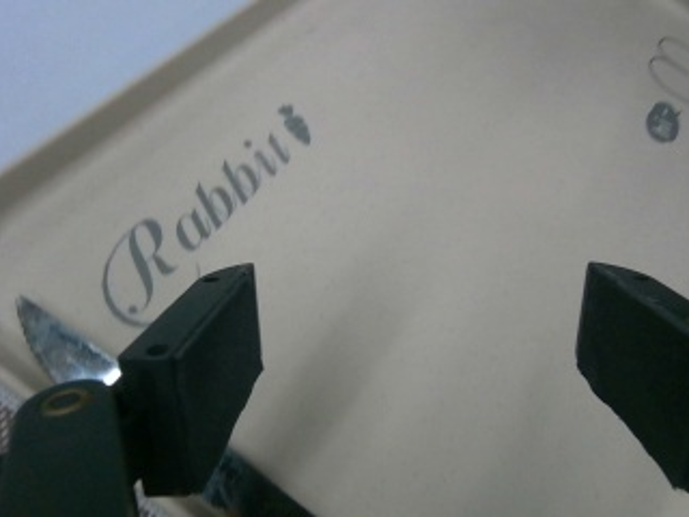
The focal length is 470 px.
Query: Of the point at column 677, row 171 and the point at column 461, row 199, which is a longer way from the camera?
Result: the point at column 677, row 171
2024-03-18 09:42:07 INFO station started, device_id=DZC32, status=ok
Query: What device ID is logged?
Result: DZC32
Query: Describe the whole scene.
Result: A dark two-jawed gripper is over a pale, cream-coloured tray printed with the word "Rabbit" and a small carrot-like mark. A knife with a shiny blade lies at the lower left, partly hidden by the gripper. A plain bluish-white surface shows beyond the tray's edge at the upper left.
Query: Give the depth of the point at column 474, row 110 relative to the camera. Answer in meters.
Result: about 0.213 m
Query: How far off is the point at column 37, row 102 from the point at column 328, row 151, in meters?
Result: about 0.110 m
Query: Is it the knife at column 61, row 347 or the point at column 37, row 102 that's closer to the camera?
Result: the knife at column 61, row 347
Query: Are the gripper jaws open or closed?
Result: The gripper jaws are open.
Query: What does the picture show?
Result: It shows a gripper above a pale tray with grey printing and a knife partly hidden behind one jaw.
